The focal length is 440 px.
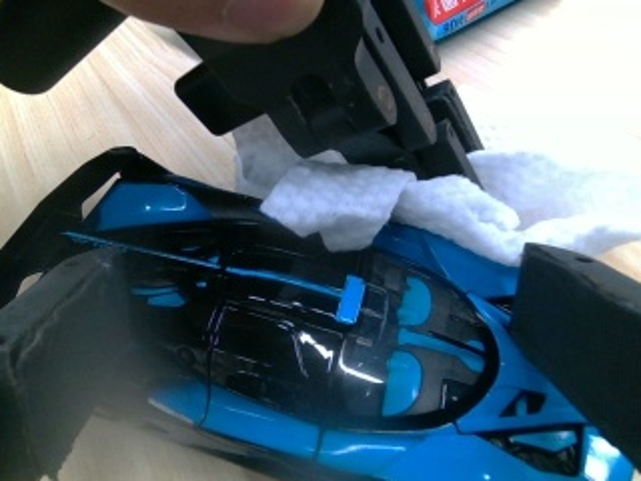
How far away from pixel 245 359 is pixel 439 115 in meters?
0.083

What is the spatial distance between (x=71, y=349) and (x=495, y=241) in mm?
88

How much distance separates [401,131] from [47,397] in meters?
0.082

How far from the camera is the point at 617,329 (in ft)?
0.228

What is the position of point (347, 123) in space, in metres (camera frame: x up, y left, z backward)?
(0.022, -0.005, -0.084)

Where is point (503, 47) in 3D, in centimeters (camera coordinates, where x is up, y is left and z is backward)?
(9.2, -8.7, -21.5)

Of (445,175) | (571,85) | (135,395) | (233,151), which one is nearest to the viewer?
(135,395)

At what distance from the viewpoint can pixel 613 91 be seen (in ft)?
0.622

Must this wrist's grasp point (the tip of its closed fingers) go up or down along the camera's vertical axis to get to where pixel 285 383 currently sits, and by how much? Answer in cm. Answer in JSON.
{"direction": "down", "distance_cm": 1.9}

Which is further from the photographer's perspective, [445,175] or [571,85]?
[571,85]

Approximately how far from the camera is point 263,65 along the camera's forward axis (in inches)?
3.12

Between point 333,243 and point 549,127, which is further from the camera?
point 549,127

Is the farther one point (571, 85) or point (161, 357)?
point (571, 85)

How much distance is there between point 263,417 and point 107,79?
0.200m

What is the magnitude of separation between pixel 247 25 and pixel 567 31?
213 mm

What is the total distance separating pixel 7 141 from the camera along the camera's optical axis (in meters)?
0.182

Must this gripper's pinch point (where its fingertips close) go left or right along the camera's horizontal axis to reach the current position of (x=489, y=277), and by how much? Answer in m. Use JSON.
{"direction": "right", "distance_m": 0.039}

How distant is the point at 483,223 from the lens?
0.343 ft

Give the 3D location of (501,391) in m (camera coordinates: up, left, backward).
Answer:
(-0.028, -0.033, -0.084)

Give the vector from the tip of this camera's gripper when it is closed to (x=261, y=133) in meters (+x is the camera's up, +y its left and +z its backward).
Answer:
(0.038, 0.015, -0.005)

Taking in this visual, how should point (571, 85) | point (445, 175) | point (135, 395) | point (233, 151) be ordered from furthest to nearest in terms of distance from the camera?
point (571, 85) > point (233, 151) > point (445, 175) > point (135, 395)

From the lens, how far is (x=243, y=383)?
8.3 cm

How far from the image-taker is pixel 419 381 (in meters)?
0.083

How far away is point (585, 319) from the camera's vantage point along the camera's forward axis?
7.5cm

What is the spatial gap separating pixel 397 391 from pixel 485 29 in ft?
0.680

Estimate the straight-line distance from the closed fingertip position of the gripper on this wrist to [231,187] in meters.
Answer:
0.064

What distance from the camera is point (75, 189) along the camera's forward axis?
0.100 m
